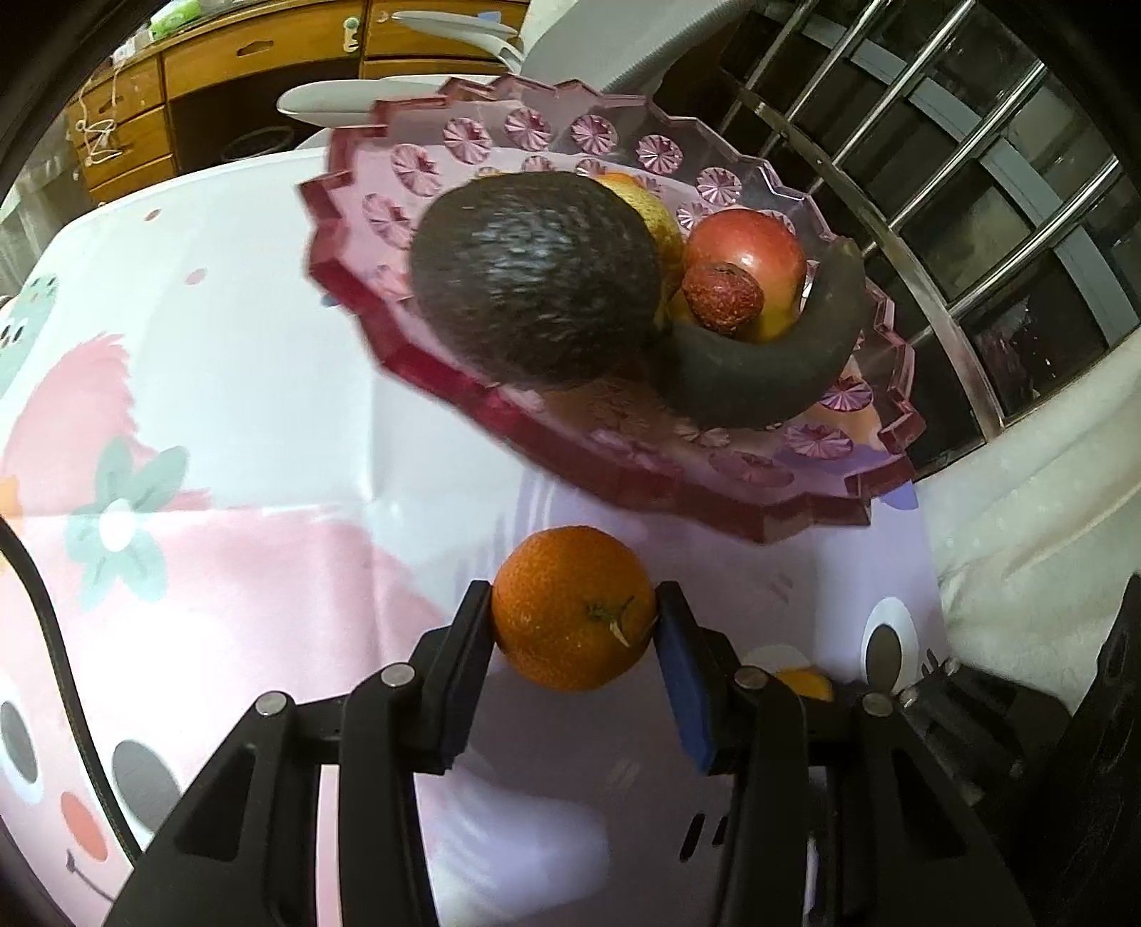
**camera frame is x right, y down, z forward. where is the red apple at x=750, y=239, in cm?**
(7.7, -10.3, 15.3)

**Can you work out the 3D position of the dark avocado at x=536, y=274 relative to the camera? Please use x right, y down, z forward and give the numbers in cm.**
(-0.6, -4.1, 7.9)

